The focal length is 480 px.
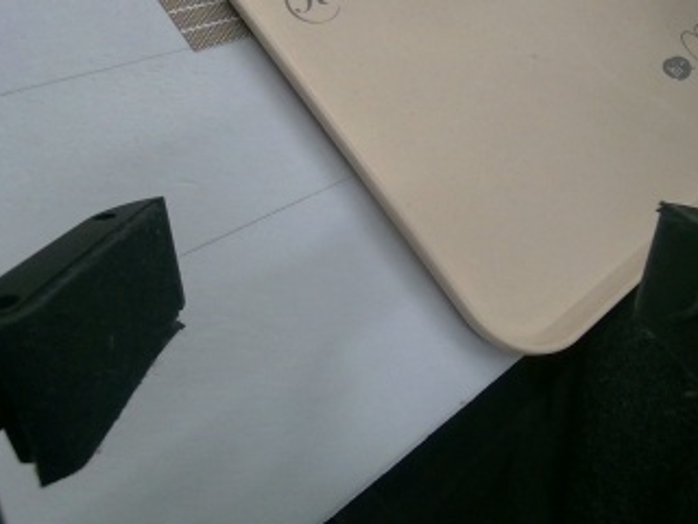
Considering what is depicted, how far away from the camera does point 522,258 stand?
0.708 feet

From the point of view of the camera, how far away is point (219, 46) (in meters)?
0.228

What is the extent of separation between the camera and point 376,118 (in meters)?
0.229

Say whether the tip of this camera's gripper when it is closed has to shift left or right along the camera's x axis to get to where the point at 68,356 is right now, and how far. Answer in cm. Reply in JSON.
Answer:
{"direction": "left", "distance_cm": 4.8}

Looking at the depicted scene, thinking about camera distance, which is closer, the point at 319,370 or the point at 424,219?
the point at 319,370

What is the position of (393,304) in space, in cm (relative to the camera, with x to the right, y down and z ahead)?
(1.9, 1.7, 19.4)

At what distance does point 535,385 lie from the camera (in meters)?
0.231

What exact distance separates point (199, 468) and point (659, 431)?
20.1 cm

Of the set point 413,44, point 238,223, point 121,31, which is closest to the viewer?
point 238,223

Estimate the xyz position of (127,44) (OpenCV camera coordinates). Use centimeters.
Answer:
(-9.8, -9.7, 21.6)

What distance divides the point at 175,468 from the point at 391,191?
0.137 m

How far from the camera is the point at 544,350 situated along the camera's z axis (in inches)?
7.31

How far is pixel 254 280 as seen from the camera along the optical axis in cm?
18.4

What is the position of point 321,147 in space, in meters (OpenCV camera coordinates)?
(-0.012, -0.053, 0.219)

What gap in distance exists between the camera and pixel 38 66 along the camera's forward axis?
20.0cm

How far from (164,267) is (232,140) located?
135 millimetres

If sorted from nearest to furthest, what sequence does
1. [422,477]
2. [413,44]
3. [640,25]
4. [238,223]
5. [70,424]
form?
[70,424], [422,477], [238,223], [413,44], [640,25]

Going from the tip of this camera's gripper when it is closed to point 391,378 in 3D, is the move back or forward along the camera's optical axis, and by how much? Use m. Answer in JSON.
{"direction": "forward", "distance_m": 0.073}

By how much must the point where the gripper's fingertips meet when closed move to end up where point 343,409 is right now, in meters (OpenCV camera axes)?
(-0.013, 0.058, 0.064)

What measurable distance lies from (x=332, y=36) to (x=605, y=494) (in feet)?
0.858

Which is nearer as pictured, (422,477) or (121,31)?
(422,477)

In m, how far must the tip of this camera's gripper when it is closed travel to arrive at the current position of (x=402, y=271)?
0.095

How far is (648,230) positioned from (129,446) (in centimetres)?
25.8

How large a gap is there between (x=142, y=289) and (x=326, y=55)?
19.2cm

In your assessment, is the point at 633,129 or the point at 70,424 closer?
the point at 70,424

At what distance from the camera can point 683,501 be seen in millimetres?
191

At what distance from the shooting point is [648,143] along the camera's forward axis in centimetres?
27.2
